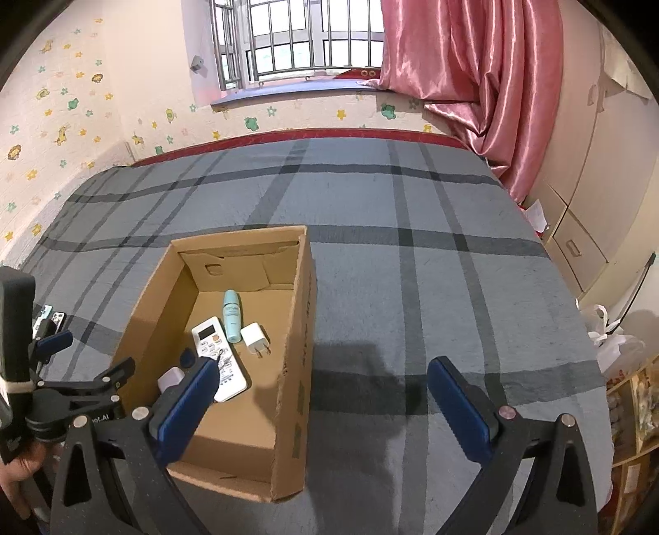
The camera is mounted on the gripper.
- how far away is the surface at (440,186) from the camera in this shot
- 0.589 m
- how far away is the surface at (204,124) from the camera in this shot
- 1.095 m
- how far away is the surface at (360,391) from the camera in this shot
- 0.283 m
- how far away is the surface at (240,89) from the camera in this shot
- 1.319 m
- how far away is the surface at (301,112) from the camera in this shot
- 1.046 m
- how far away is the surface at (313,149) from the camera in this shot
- 0.752 m
